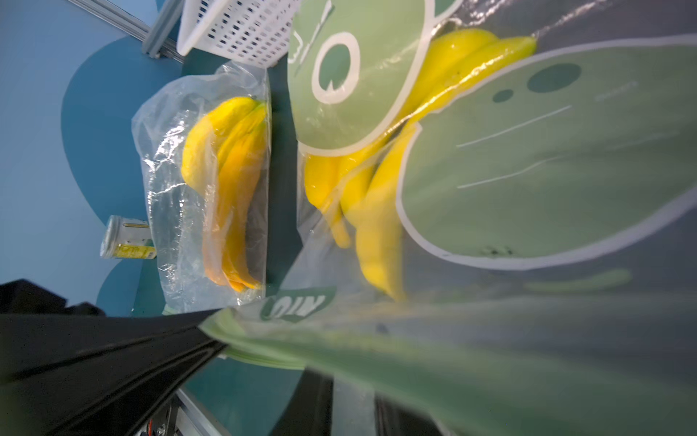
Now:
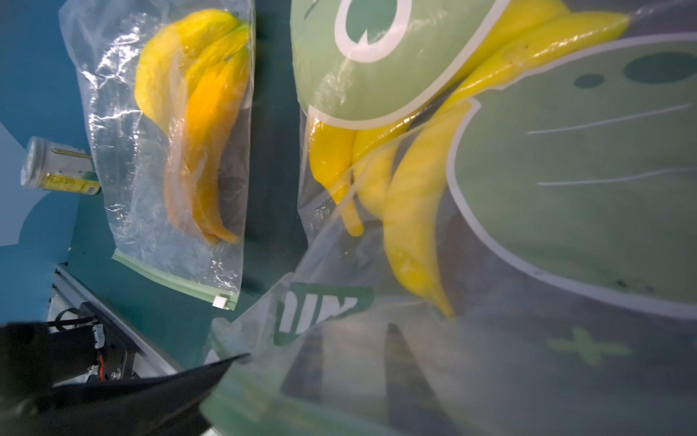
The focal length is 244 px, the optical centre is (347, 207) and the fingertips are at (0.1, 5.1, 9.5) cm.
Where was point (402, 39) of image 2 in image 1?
[357, 83]
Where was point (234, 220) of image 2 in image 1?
[256, 267]
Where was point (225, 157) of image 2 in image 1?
[249, 212]
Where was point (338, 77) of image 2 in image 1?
[316, 117]
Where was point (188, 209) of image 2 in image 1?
[219, 261]
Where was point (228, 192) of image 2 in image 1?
[250, 242]
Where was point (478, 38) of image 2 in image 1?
[414, 72]
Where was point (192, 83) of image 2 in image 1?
[224, 155]
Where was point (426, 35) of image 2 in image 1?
[375, 77]
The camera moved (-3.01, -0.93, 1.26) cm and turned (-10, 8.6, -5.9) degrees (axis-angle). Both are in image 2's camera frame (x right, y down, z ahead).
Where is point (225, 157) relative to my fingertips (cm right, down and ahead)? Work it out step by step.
In image 1: (249, 212)
Lens distortion: small
Corrected for the turn = (249, 212) rotated by (10, -8.6, 5.9) degrees = (204, 155)
Disparity in x = 204 - 225 = -21 px
Pixels from centre = 204 - 347 = -143 px
Depth = (focal length × move right - pixels from centre × move ahead) / disparity = (244 × (-3.01) - (-143) × 1.26) / (-21) = (-734.44 - (-180.18)) / (-21) = -554.26 / (-21) = 26.4 cm
Right of the camera ≈ -13.1 cm
Down from the camera ≈ -5.0 cm
Offset = (right, down, depth) - fingertips = (-13.1, -5.0, 26.4) - (0.1, 5.1, 9.5) = (-13.2, -10.1, 16.9) cm
Between the fingers? no
